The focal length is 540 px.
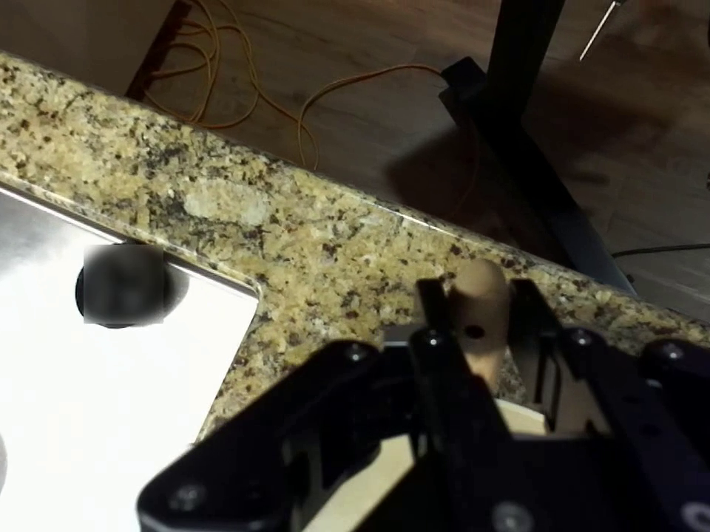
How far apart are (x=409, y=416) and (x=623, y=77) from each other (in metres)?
1.387

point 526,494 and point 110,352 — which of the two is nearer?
point 526,494

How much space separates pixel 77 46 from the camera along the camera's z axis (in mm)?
1119

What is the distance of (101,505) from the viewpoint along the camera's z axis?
52.7 centimetres

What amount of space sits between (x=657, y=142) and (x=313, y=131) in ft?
2.659

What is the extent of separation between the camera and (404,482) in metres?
0.088

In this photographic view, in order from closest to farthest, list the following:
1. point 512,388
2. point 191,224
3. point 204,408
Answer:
point 512,388, point 191,224, point 204,408

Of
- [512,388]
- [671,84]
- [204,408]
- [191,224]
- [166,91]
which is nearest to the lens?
[512,388]

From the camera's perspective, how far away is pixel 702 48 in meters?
1.254

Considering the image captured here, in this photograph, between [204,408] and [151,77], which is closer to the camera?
[204,408]

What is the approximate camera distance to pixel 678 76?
1.249 meters

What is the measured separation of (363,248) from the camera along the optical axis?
37.5 cm

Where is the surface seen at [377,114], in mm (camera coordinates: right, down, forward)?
(56, -370, 1318)

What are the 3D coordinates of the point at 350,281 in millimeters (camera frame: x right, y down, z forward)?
(-3, 10, 372)

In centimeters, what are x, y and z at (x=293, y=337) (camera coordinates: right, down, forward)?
(-4.1, 4.8, 36.9)

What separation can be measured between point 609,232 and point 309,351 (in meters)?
1.045

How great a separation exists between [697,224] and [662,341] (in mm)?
1280

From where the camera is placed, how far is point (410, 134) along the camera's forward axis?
130.0 cm

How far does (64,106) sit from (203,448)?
410mm

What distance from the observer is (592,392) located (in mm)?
97

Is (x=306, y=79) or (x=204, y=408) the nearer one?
(x=204, y=408)

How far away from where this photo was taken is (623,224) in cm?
120.5

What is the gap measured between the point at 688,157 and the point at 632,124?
144 millimetres
